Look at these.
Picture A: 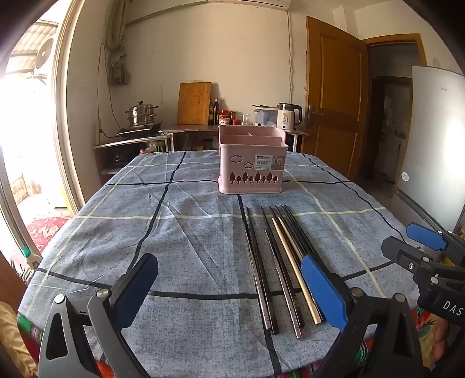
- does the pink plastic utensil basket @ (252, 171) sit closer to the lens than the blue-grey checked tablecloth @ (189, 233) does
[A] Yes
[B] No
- [B] No
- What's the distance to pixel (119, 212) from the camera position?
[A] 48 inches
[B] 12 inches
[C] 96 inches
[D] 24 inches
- [B] 12 inches
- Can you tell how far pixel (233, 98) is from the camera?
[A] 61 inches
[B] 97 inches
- [A] 61 inches
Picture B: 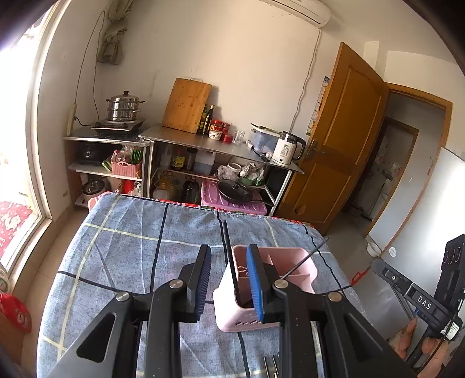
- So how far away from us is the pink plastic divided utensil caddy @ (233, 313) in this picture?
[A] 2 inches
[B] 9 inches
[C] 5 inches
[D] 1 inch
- [B] 9 inches
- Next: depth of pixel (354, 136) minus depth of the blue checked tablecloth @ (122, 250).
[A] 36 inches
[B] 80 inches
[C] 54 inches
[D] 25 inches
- [A] 36 inches
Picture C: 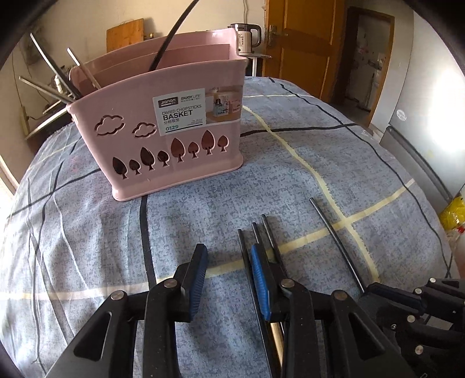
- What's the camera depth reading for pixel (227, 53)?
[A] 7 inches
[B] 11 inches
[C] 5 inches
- [C] 5 inches
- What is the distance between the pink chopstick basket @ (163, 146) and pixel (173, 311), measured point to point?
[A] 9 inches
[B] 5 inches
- [B] 5 inches
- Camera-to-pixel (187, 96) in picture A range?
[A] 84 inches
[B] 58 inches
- [B] 58 inches
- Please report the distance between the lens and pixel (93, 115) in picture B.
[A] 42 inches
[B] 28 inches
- [A] 42 inches
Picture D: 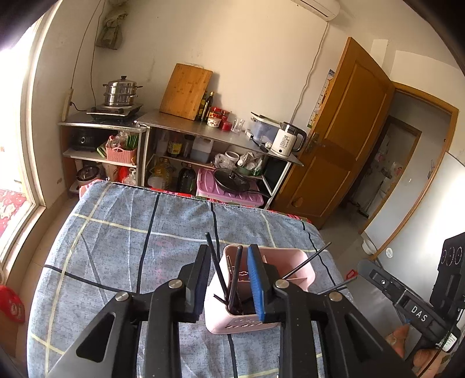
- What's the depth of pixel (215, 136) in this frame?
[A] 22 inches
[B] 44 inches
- [B] 44 inches
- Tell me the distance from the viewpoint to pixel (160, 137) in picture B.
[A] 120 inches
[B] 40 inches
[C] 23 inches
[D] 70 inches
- [B] 40 inches
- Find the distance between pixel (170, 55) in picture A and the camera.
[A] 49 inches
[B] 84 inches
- [A] 49 inches
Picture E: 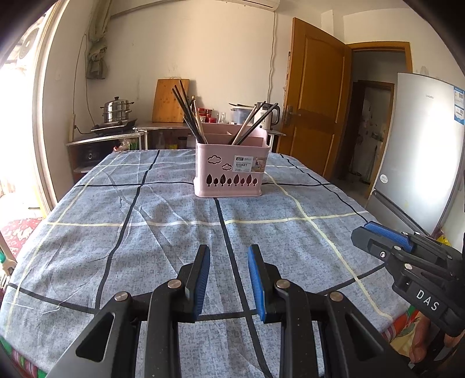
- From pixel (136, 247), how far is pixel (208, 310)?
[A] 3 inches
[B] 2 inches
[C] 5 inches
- [C] 5 inches
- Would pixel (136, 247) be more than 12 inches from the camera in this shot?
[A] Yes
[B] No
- [B] No
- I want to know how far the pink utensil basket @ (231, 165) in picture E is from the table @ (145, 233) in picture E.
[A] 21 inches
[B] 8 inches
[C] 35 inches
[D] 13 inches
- [B] 8 inches
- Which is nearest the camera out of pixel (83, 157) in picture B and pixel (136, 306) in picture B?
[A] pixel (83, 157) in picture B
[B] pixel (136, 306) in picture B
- [B] pixel (136, 306) in picture B
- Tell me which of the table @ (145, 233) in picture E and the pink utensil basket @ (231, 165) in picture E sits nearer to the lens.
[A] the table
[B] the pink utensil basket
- [A] the table
